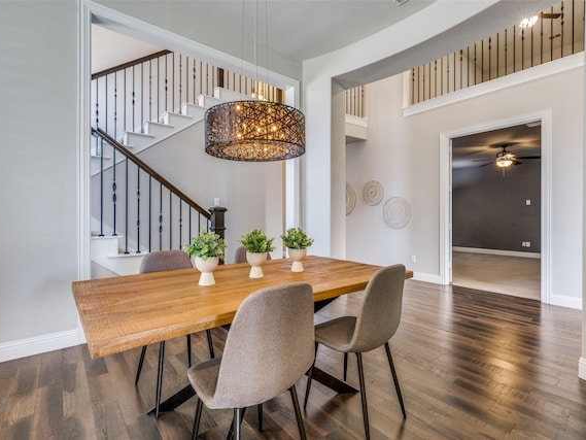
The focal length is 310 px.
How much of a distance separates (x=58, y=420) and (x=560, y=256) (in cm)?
471

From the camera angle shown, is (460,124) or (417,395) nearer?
(417,395)

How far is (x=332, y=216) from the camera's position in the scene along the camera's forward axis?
371 cm

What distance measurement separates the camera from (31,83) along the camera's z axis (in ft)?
7.48

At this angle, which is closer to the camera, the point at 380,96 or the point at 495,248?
the point at 380,96

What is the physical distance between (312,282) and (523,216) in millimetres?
8066

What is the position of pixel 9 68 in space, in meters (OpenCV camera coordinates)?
(-1.96, -1.05, 2.21)

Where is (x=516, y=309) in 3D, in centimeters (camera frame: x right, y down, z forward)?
(244, 98, 340)

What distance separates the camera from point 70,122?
2.42m

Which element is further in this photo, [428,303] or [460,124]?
[460,124]

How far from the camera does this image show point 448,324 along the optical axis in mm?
2958

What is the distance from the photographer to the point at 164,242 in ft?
14.3

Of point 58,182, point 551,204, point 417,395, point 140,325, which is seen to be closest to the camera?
point 140,325

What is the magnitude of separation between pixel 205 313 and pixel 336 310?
2473mm

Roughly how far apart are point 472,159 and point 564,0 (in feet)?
11.4

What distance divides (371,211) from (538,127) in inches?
112

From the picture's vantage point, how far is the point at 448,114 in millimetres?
4509

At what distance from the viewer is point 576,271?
11.3 feet

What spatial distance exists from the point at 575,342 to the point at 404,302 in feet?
4.98

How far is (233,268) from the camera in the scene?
6.98ft

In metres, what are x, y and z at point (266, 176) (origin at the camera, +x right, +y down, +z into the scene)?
(-0.44, -0.71, 5.19)

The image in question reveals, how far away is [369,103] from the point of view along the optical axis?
5.52m

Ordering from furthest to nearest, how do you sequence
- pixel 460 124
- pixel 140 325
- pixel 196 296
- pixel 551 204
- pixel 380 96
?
pixel 380 96
pixel 460 124
pixel 551 204
pixel 196 296
pixel 140 325
